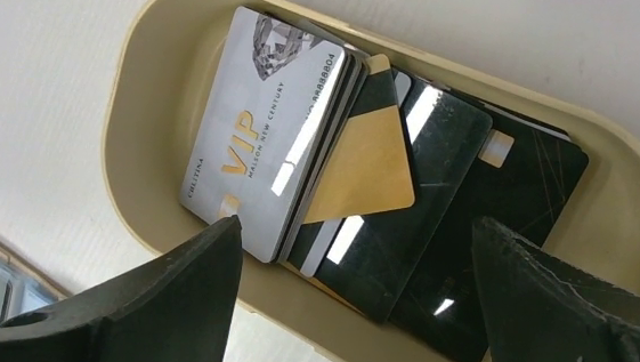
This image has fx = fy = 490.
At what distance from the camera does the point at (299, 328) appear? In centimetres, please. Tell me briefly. It's roughly 16.9cm from the lens.
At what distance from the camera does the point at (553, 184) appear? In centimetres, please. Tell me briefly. It's roughly 15.3cm from the lens.
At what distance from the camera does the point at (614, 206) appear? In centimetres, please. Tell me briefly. It's roughly 14.9cm from the lens.
